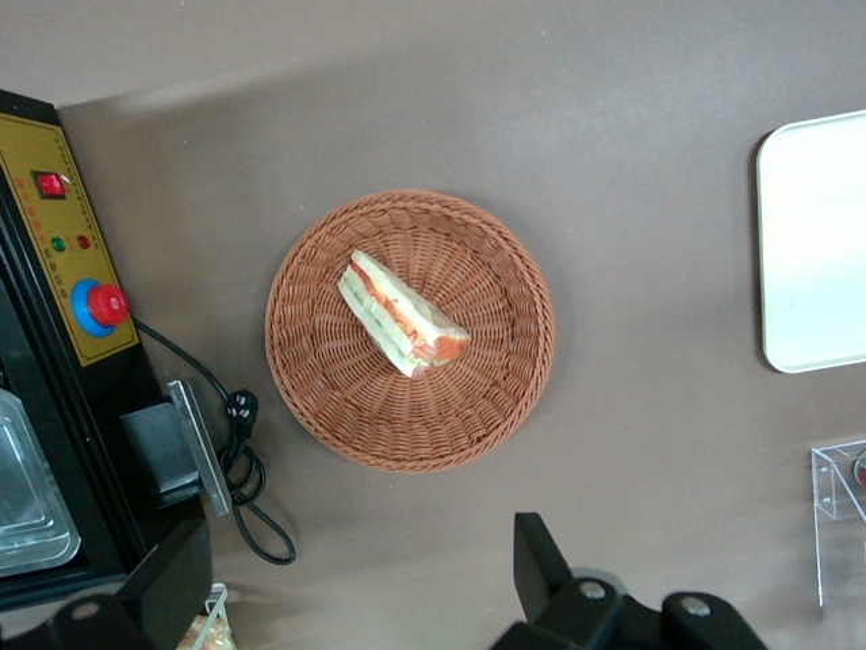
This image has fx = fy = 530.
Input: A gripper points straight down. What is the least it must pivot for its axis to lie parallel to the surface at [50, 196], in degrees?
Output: 4
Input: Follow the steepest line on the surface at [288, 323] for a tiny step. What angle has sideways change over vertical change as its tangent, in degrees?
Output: 31
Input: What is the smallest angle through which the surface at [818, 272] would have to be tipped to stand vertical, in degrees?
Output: 89
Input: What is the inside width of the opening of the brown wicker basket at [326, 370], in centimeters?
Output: 27.1
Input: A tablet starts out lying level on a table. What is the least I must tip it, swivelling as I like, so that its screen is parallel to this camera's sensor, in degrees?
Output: 12
